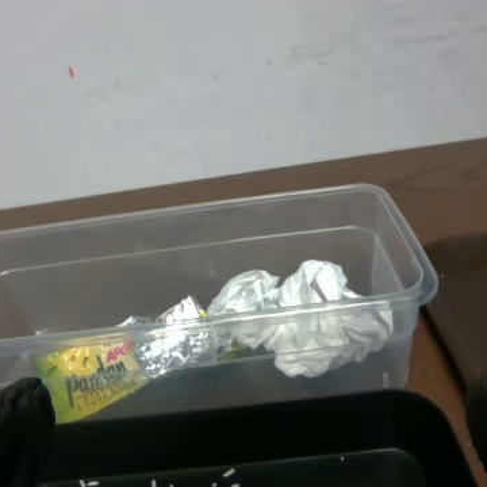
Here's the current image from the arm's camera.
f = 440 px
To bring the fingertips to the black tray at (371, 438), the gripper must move 6.6 cm to the right, 13.6 cm down and 10.4 cm forward.
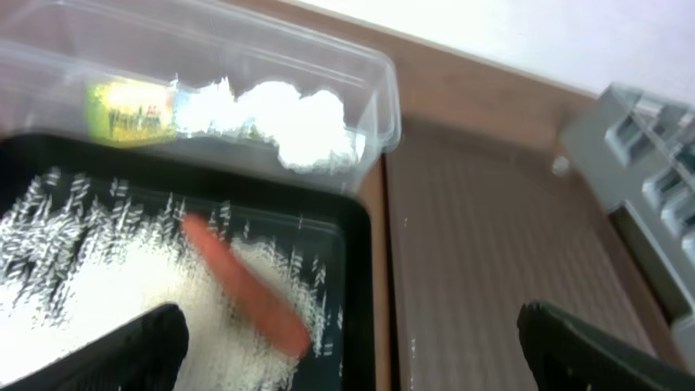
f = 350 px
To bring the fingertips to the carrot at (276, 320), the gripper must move 4.8 cm to the left, 10.4 cm down and 10.1 cm forward.
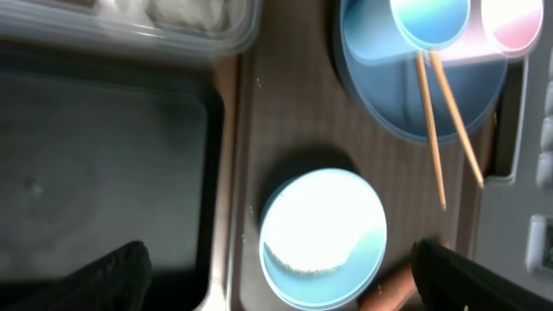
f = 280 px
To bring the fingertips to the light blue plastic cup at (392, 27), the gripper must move 8.5 cm to the right, 6.7 cm up and 15.8 cm forward.
